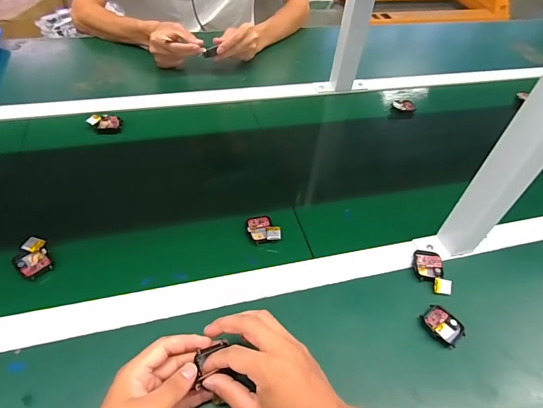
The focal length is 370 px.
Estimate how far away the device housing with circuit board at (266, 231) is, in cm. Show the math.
Edges: (246, 229), (281, 229)
Physical size ≈ 5.0 cm
Apparent size = 281 − 246 = 35 px
Depth = focal length × physical size ÷ apparent size = 370 × 5.0 ÷ 35 = 52.9 cm
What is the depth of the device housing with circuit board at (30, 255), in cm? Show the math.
Edges: (13, 263), (46, 244)
Physical size ≈ 4.9 cm
Apparent size = √((46 − 13)² + (263 − 244)²) = 38 px
Depth = focal length × physical size ÷ apparent size = 370 × 4.9 ÷ 38 = 47.7 cm
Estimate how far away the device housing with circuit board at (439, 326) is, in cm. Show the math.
Edges: (420, 315), (455, 346)
Physical size ≈ 5.7 cm
Apparent size = √((455 − 420)² + (346 − 315)²) = 47 px
Depth = focal length × physical size ÷ apparent size = 370 × 5.7 ÷ 47 = 44.9 cm
